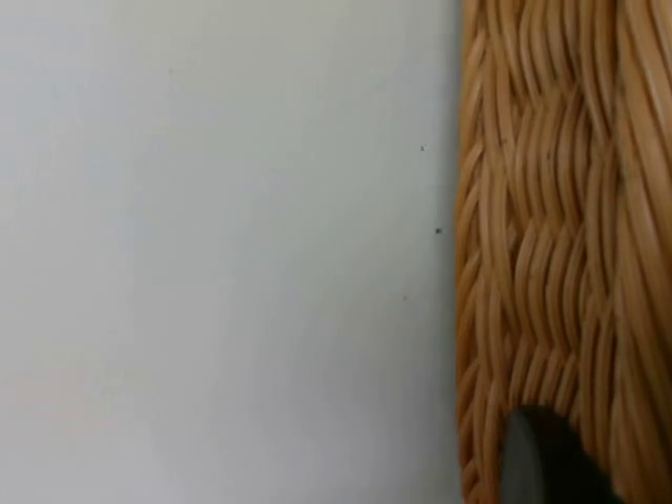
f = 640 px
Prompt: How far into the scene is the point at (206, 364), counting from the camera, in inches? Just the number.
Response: 5.9

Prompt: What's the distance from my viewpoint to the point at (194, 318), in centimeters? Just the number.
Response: 14.7

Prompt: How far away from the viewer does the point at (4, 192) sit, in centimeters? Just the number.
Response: 12.6

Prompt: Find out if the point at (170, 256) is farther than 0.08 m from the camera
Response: Yes

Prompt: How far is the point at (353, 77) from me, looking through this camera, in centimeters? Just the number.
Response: 16.8

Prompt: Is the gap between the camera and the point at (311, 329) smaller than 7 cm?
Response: No

